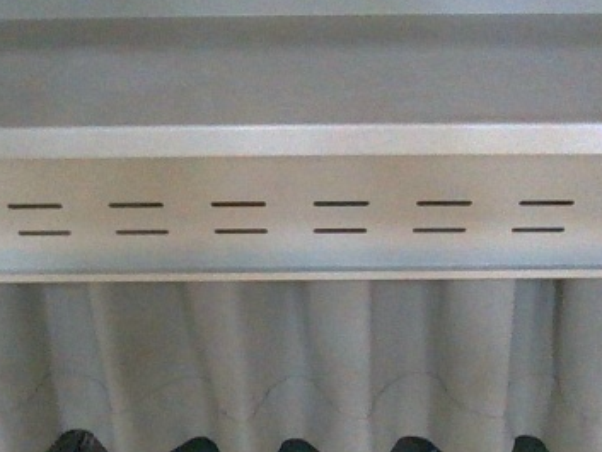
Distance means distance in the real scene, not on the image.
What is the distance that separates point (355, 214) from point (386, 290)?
14.3 cm

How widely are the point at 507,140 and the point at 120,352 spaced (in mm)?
442

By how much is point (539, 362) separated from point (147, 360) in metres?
0.412

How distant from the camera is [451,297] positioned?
26.37 inches

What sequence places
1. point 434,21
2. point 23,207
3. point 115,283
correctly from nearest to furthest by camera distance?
point 434,21, point 23,207, point 115,283

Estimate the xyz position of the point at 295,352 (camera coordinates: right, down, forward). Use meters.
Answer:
(-0.005, 0.132, 0.699)

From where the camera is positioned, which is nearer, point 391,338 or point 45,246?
point 45,246

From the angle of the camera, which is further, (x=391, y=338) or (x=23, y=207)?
(x=391, y=338)

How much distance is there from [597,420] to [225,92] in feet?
1.562

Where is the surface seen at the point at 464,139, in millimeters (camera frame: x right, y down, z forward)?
(105, -55, 442)

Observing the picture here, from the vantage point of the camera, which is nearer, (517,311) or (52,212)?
(52,212)

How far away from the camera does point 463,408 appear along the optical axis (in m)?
0.701

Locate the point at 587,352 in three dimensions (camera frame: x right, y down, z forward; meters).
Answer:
(0.289, 0.128, 0.679)

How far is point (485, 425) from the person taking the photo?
0.691 metres

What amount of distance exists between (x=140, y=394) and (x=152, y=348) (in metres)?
0.056

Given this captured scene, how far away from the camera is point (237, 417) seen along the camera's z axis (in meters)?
0.692

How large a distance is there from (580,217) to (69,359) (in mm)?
516

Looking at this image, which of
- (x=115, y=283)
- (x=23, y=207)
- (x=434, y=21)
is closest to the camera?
(x=434, y=21)

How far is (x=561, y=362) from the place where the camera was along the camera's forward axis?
0.683 m

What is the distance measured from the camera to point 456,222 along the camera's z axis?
0.591m

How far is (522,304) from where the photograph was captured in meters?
0.671

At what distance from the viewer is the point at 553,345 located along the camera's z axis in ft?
2.316

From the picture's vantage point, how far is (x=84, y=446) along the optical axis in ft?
0.289
